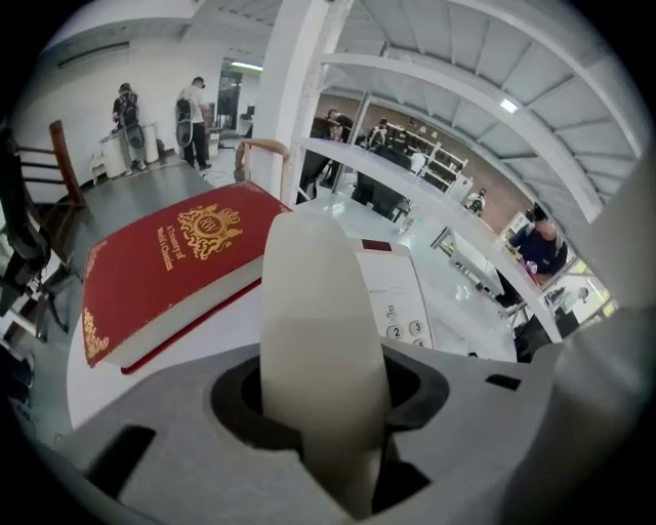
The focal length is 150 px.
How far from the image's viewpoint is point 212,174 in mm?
2196

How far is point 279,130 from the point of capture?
59.8 centimetres

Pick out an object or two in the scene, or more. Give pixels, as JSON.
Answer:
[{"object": "handset", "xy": [318, 297]}]

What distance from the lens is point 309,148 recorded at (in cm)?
66.7

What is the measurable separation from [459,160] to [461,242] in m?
4.717

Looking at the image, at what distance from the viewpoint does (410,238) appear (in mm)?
1113

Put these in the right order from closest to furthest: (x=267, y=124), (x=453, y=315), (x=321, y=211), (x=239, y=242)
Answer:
(x=239, y=242)
(x=267, y=124)
(x=453, y=315)
(x=321, y=211)

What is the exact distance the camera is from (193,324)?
0.133 metres

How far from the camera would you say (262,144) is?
2.018ft

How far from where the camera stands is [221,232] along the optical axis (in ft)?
0.515

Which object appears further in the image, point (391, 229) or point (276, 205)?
point (391, 229)

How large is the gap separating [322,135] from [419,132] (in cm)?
497.3

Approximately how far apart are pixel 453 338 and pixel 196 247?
37.87 inches

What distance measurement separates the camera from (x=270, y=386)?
0.186ft

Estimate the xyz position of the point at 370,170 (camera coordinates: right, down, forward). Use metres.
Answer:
(0.174, -0.384, 0.577)

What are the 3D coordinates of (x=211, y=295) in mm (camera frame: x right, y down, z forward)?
(-117, 33, 131)

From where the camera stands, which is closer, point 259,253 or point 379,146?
point 259,253

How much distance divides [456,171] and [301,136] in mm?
5545
